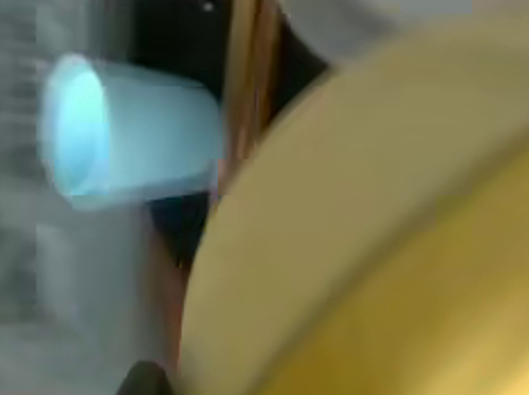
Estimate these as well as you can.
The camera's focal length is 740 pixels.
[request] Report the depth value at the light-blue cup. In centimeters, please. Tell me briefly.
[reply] 38.0 centimetres from the camera.
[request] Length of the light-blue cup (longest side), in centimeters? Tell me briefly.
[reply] Around 10.8 centimetres, longest side.
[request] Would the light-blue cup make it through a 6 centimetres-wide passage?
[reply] no
